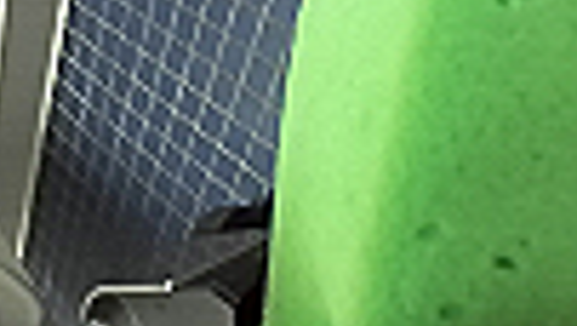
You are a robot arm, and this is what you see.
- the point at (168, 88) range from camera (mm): 796
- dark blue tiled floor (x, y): (162, 71)
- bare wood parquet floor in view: 0
